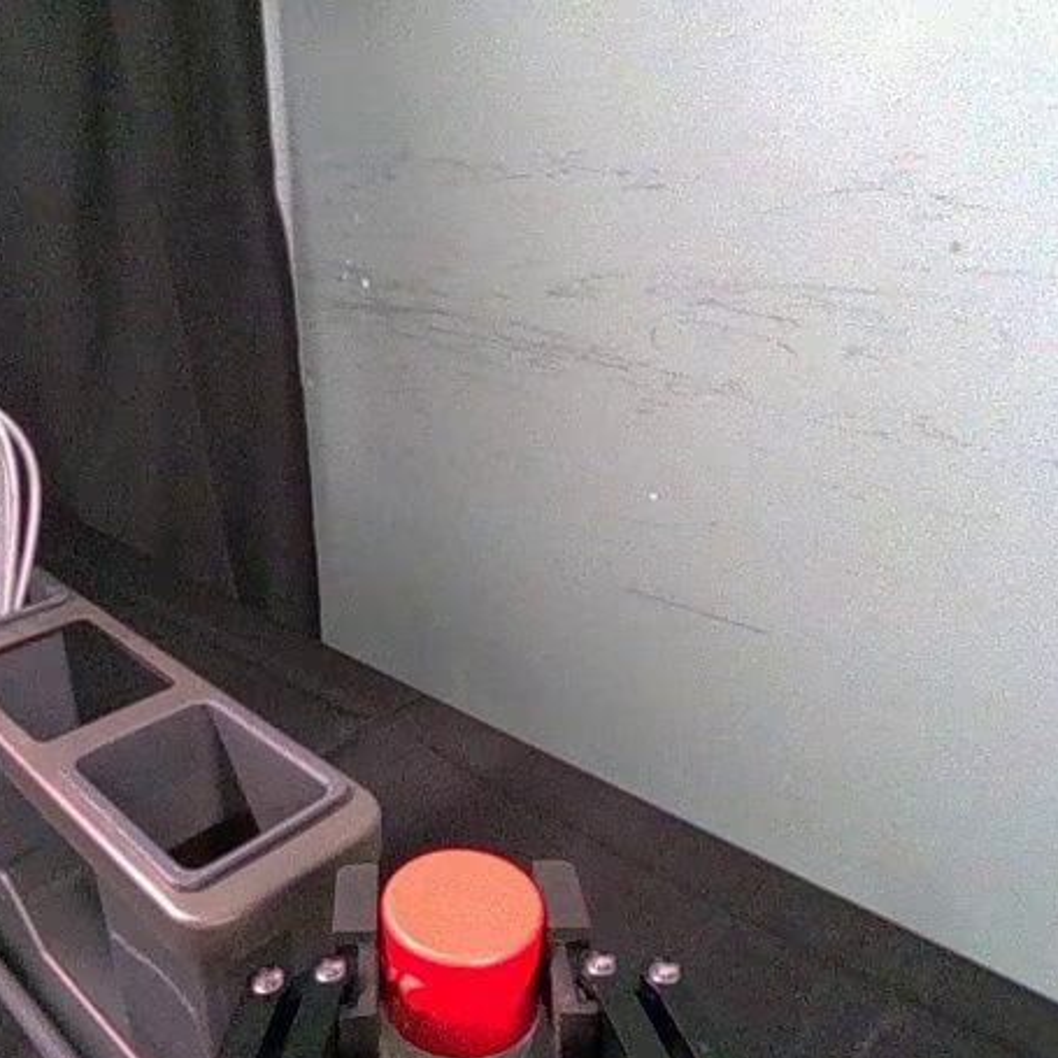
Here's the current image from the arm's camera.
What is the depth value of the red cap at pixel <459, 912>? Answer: About 141 millimetres.
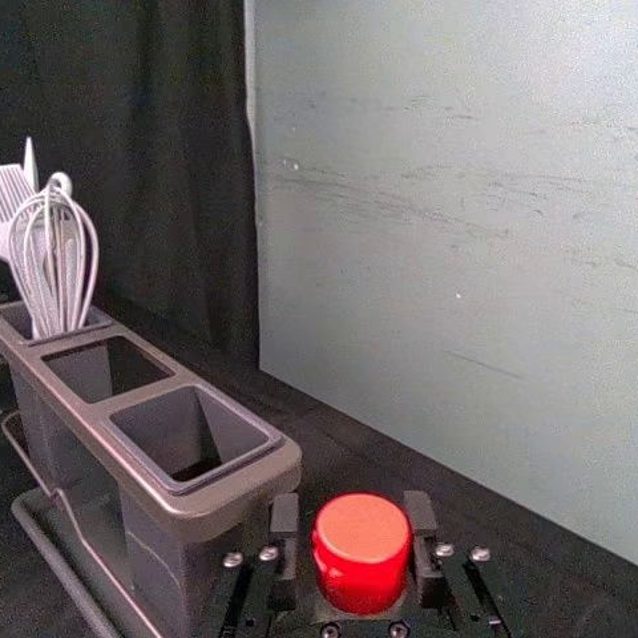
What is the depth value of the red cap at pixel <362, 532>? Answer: About 138 millimetres.
